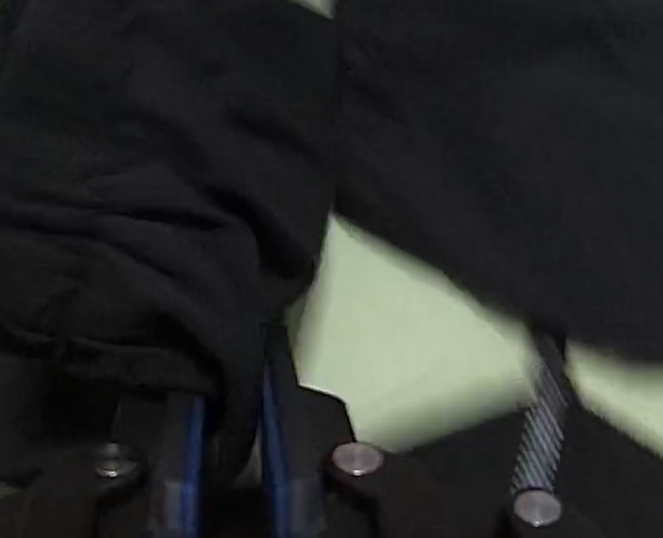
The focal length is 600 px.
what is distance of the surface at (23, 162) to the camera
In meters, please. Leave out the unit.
0.115
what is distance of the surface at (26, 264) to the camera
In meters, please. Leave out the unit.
0.107
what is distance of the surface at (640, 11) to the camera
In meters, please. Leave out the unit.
0.225
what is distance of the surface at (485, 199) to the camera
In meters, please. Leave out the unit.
0.204
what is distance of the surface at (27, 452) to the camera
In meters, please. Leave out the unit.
0.158
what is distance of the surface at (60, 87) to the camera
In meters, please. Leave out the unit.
0.125
